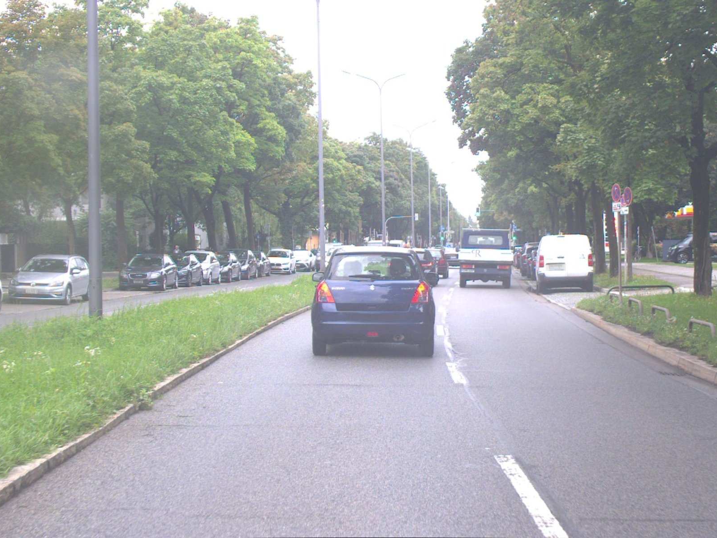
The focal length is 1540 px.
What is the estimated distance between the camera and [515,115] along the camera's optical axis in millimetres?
67933

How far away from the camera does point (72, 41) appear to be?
4828 cm

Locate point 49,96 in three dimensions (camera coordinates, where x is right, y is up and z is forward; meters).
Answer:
(-9.27, 5.16, 46.22)

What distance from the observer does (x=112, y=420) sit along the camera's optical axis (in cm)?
1218

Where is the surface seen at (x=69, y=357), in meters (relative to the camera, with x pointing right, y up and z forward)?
(-2.84, -0.86, 15.14)

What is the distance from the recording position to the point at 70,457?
1028 centimetres

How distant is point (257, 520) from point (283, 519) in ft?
0.51

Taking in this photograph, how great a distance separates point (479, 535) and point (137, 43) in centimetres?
5893

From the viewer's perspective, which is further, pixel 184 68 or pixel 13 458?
pixel 184 68

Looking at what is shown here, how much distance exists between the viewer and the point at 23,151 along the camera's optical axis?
4881 cm

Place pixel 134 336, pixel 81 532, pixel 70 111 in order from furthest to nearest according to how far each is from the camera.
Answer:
1. pixel 70 111
2. pixel 134 336
3. pixel 81 532

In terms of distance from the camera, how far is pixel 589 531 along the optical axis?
26.6 ft

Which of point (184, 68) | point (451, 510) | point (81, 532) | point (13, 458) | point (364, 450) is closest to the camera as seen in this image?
point (81, 532)

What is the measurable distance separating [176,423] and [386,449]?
236 centimetres

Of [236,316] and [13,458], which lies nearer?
[13,458]

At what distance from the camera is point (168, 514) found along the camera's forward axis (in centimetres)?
840

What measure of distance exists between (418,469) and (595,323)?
19010mm

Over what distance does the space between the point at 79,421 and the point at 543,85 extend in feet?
157

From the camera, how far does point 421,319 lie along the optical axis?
19811mm

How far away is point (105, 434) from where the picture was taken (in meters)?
11.6

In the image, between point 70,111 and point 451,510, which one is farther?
point 70,111

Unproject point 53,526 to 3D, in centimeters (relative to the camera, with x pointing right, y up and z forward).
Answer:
(-163, -136, 821)

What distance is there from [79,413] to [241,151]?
6738cm
